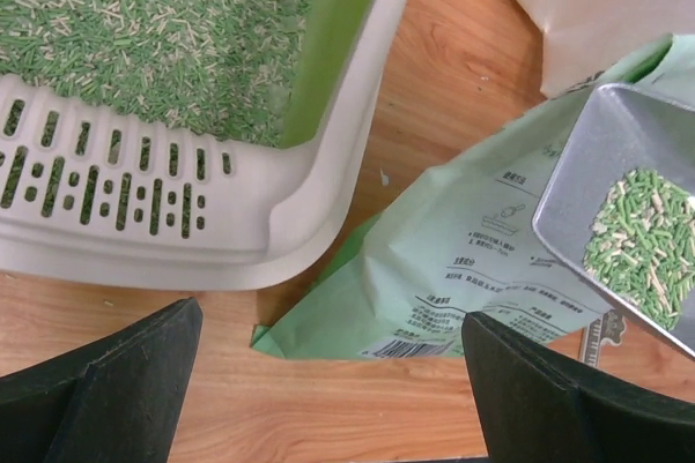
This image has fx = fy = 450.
Question: Down or up: in the picture, where is the grey metal scoop at [629, 127] compared with the green printed plastic bag at [455, 248]?
Answer: up

Question: Should the gripper move right or left so that it ends up closer to the grey metal scoop at [629, 127]?
Answer: right

Question: To get to the green printed plastic bag at [455, 248], must the grey metal scoop at [629, 127] move right or left in the picture?
Answer: left

Question: The grey metal scoop at [629, 127] is where the green printed plastic bag at [455, 248] needs to go. Does it have to move closer to the camera or farther from the camera?
Answer: closer

